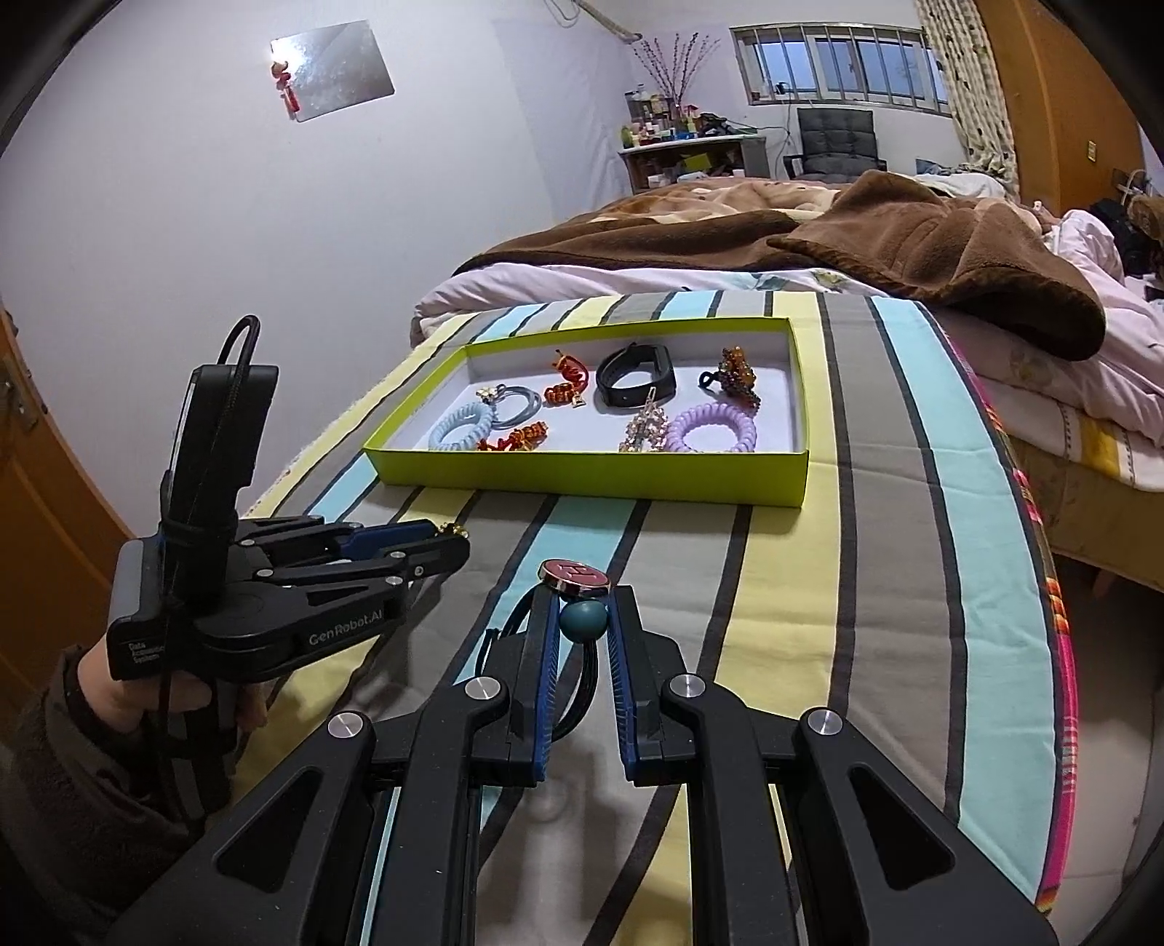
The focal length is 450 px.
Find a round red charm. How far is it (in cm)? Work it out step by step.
Location: (575, 574)
Endpoints: (538, 570), (608, 587)
Size in pixels = √((608 − 538)² + (587 − 570)²) = 72 px
Actual size ≈ 2.0 cm
Depth = focal length × actual size / size in pixels = 450 × 2.0 / 72 = 12.5 cm
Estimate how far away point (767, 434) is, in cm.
23.9
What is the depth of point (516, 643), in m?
0.096
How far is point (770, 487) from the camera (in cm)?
19.4
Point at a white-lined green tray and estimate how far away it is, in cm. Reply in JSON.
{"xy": [582, 480], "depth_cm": 23.2}
